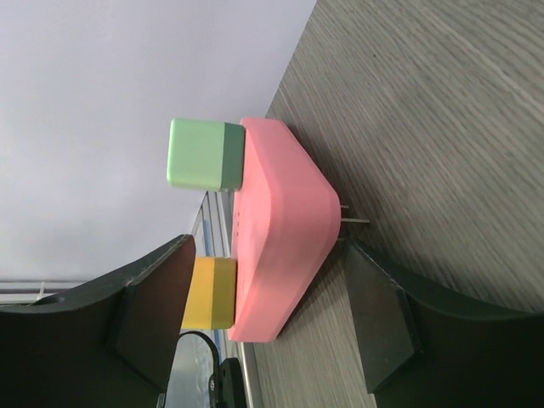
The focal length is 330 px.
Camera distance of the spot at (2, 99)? 27.2 cm
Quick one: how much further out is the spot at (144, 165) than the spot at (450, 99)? 24.6 cm
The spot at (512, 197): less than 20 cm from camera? yes
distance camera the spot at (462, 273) 10.3 cm
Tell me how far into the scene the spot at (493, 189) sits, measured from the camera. 9.6 cm
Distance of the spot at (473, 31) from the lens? 10.6 cm
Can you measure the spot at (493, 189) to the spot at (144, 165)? 33.3 cm
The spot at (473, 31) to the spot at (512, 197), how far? 5.6 cm
